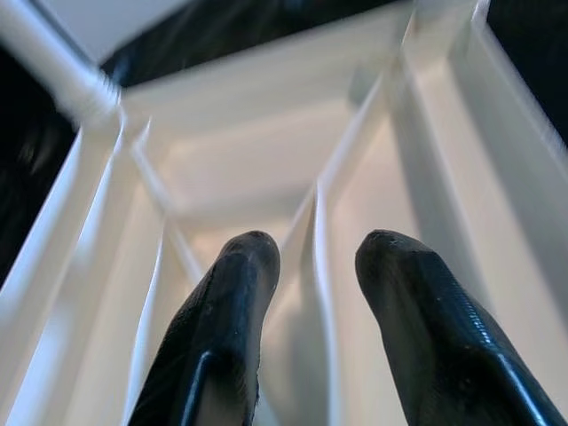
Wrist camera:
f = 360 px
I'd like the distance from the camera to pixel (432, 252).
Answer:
That's 7.9 centimetres.
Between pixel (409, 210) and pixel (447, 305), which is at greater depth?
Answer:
Pixel (409, 210).
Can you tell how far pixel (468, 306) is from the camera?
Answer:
Maybe 6.3 centimetres.
